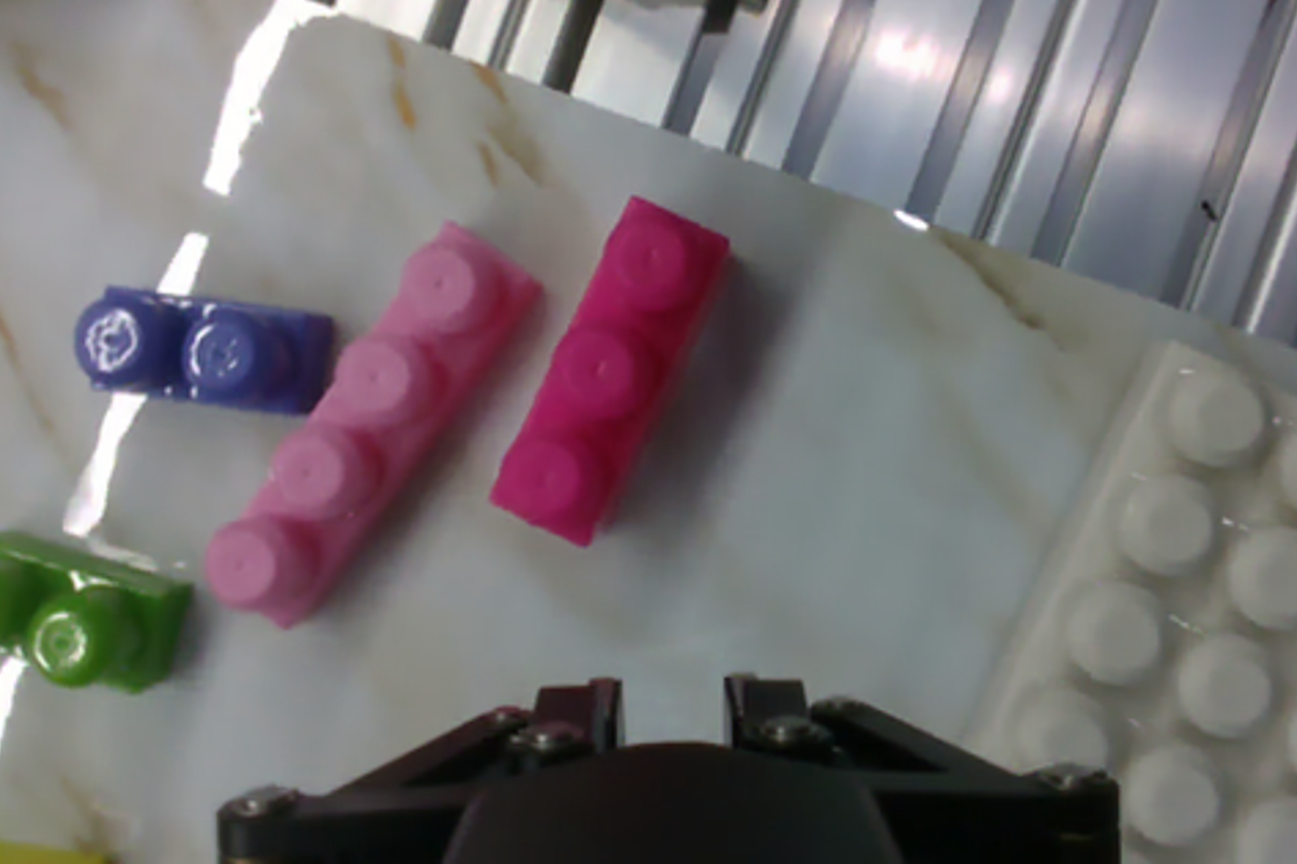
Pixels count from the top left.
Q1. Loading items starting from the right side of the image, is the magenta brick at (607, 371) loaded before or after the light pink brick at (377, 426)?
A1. before

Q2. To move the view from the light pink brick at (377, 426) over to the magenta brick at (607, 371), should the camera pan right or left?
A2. right

